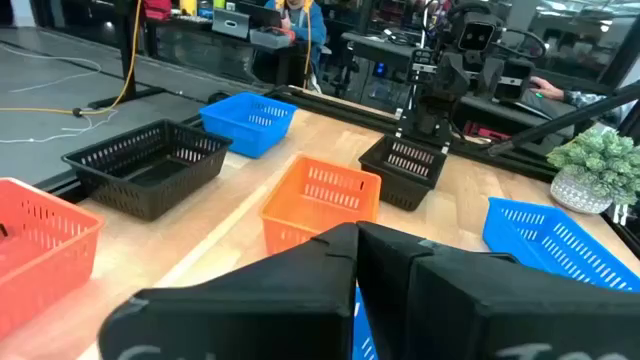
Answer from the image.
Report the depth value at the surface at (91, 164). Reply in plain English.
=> 0.367 m from the camera.
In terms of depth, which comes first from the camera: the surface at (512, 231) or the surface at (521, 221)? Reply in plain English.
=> The surface at (512, 231), I think.
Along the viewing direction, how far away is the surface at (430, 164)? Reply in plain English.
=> Estimated at 0.586 m.
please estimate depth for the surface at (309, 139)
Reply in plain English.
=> I'd say 0.656 m.
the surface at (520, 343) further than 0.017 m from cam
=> Yep
